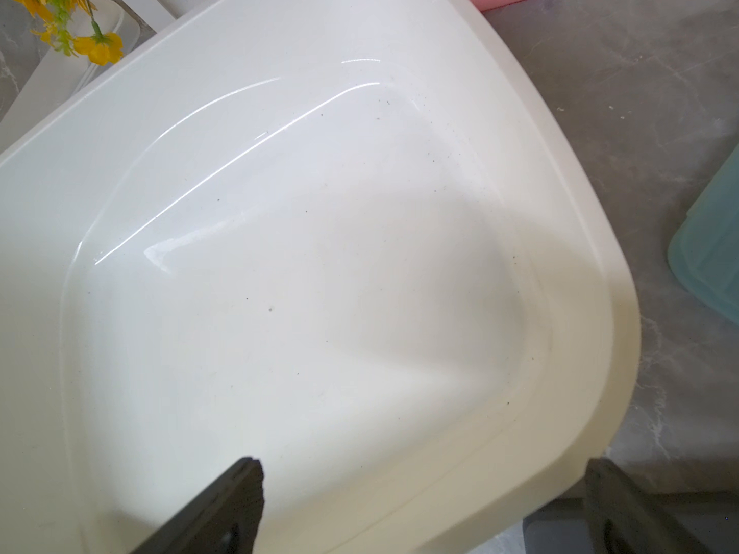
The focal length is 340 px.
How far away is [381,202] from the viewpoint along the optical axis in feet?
0.755

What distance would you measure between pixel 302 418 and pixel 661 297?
0.703ft

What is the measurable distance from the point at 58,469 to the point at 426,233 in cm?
28.6

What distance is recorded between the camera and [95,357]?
29.1cm

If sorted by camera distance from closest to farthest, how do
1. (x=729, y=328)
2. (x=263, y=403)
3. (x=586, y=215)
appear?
(x=586, y=215) < (x=729, y=328) < (x=263, y=403)

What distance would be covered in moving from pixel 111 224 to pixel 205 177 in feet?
0.282

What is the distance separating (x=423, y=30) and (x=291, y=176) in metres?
0.130

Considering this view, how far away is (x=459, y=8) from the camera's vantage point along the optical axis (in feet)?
0.494

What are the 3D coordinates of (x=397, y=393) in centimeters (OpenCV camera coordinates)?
(1.8, 6.3, 20.0)

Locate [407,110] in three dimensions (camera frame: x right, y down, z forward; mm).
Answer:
(27, -105, 232)

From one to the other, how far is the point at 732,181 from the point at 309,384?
0.263m

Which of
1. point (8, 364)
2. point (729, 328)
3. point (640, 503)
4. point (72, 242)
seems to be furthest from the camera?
point (72, 242)

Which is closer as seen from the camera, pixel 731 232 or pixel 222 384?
pixel 731 232

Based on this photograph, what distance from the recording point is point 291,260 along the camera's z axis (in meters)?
0.247

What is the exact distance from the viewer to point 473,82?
161 mm

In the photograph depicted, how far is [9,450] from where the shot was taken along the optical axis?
251mm

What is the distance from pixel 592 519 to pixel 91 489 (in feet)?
1.004

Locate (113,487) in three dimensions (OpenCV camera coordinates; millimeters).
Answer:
(-169, 132, 255)

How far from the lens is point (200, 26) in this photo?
22.2cm

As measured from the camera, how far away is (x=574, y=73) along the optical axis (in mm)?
207

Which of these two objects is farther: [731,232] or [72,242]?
[72,242]

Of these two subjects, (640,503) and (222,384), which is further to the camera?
(222,384)

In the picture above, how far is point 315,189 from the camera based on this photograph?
253 mm
